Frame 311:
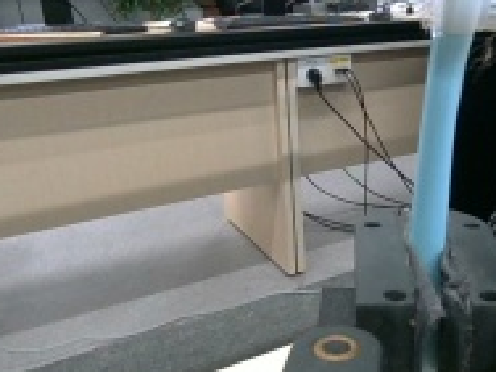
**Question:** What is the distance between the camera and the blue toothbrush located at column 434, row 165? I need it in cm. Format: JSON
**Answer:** {"result_cm": 9}

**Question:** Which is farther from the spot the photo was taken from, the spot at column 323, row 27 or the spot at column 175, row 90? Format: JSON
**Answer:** {"result": "spot at column 175, row 90"}

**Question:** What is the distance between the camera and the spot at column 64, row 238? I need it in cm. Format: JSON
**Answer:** {"result_cm": 223}

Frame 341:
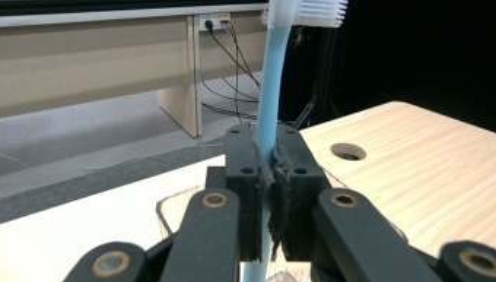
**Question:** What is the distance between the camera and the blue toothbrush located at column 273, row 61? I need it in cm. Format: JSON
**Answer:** {"result_cm": 9}

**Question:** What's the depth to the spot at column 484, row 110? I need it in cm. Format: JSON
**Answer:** {"result_cm": 93}

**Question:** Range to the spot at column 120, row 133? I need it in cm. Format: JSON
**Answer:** {"result_cm": 181}

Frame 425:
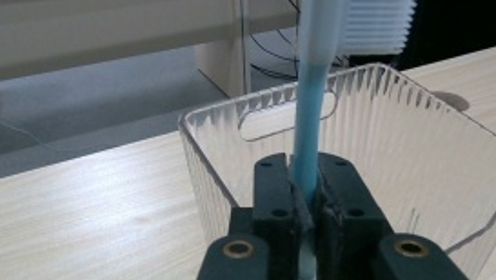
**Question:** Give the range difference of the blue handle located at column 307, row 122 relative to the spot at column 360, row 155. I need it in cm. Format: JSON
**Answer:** {"result_cm": -12}

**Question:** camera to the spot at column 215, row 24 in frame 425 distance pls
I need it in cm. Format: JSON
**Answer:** {"result_cm": 152}

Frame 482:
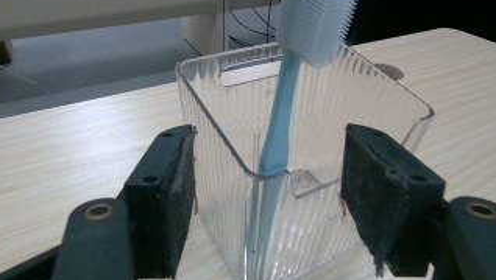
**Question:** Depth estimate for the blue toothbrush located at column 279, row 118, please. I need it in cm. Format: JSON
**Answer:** {"result_cm": 12}

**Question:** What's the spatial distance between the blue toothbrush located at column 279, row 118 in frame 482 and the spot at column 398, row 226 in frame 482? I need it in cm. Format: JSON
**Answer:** {"result_cm": 6}

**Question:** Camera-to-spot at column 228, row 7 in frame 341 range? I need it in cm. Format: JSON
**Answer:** {"result_cm": 110}

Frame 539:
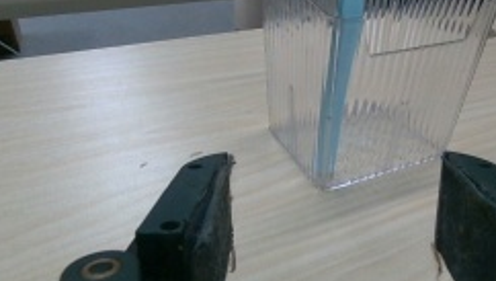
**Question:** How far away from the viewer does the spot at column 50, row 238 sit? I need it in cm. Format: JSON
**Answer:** {"result_cm": 23}

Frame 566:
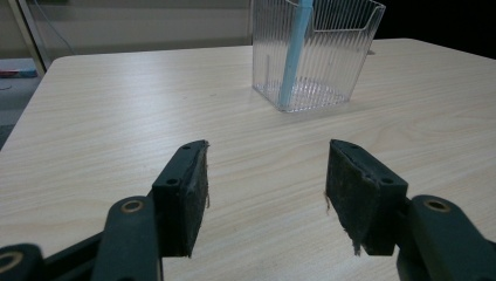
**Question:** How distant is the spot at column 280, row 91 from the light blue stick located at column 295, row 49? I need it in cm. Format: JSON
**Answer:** {"result_cm": 5}

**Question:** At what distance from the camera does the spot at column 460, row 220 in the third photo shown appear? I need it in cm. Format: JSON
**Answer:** {"result_cm": 17}

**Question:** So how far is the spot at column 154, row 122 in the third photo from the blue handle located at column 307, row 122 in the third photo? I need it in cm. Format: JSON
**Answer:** {"result_cm": 167}

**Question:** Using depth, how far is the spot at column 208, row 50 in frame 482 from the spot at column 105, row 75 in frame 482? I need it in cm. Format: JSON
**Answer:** {"result_cm": 55}

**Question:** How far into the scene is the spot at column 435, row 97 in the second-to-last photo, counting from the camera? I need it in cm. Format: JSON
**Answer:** {"result_cm": 25}

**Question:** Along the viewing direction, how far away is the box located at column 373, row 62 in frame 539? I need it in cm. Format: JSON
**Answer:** {"result_cm": 21}

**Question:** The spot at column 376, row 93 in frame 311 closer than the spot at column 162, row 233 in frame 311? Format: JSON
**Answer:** {"result": true}

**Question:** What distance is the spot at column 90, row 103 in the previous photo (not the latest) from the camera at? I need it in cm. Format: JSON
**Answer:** {"result_cm": 35}

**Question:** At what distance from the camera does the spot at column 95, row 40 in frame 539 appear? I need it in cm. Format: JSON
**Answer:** {"result_cm": 217}

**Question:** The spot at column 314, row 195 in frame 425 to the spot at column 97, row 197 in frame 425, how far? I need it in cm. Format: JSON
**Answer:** {"result_cm": 24}

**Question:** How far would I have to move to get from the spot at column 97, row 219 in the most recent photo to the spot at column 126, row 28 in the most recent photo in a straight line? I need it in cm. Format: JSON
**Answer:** {"result_cm": 147}

